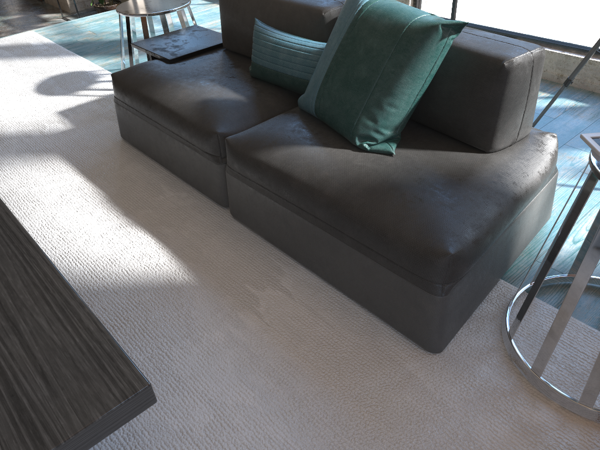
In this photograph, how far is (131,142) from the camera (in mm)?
2667

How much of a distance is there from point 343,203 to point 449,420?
26.5 inches

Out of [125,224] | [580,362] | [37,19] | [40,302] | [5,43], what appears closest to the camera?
[40,302]

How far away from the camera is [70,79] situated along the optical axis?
3539 mm

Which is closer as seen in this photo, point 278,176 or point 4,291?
point 4,291

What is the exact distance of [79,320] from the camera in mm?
1292

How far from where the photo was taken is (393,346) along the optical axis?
156 cm

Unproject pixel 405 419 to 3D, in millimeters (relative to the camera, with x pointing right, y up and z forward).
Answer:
(277, -512, 1366)

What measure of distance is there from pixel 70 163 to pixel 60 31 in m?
2.54

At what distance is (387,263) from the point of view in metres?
1.50

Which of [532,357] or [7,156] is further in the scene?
[7,156]

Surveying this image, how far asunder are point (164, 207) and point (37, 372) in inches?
44.7

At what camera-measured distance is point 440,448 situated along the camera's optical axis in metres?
1.30

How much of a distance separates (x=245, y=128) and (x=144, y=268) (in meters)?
0.67

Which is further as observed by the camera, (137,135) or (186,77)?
(137,135)

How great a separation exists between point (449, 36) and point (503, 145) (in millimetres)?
402

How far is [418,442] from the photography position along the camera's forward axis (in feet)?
4.31

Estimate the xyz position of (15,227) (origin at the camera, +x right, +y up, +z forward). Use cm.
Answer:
(-89, -1, 163)

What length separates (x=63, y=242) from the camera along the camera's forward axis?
2062mm

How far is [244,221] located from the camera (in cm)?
206

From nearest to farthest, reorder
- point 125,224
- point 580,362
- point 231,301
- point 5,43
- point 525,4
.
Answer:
point 580,362, point 231,301, point 125,224, point 525,4, point 5,43

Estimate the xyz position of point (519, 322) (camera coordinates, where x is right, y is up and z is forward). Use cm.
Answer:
(62, -28, 147)

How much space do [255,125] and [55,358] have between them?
3.94 ft
